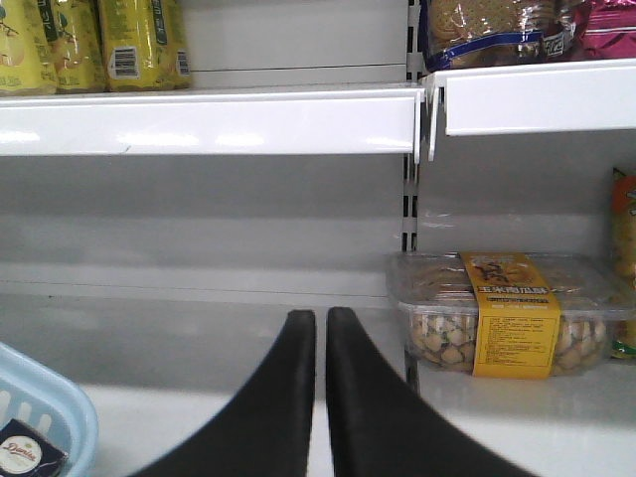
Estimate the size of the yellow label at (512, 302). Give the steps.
True size ≈ 14.6 cm
Opposite edges: (507, 253), (521, 378)
Apparent size = √((521 - 507)² + (378 - 253)²) = 126 px
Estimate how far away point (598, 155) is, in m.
0.57
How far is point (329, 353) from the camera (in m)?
0.10
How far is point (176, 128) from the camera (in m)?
0.27
